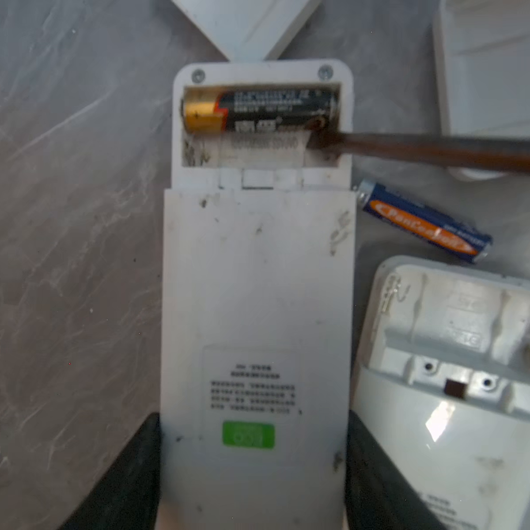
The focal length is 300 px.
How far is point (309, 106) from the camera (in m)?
0.082
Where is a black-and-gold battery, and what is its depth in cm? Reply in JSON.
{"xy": [293, 107], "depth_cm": 8.2}
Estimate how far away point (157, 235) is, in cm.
12.6
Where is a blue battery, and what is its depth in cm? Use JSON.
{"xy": [405, 214], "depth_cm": 9.5}
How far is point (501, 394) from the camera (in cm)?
8.7
